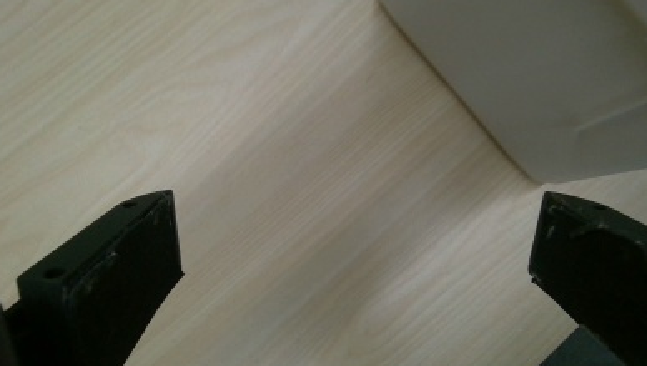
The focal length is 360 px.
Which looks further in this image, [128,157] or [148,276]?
[128,157]

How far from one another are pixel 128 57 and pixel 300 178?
0.13 meters

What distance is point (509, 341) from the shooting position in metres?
0.20

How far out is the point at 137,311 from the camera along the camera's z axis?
0.247 feet

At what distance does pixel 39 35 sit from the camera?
227mm

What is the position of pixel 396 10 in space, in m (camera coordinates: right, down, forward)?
(0.042, -0.098, 0.206)

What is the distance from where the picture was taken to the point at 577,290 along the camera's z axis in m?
0.08

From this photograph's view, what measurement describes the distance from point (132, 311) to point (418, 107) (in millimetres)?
186

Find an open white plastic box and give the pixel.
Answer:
(543, 67)

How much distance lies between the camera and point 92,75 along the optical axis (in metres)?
0.22

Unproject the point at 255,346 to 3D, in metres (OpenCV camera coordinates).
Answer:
(-0.038, 0.091, 0.199)

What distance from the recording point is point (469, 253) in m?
0.20

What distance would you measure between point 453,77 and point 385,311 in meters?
0.14

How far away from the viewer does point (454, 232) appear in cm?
20.5

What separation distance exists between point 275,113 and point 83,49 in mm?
130

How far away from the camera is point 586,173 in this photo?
0.16 metres

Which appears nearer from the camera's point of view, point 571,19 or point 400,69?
point 571,19
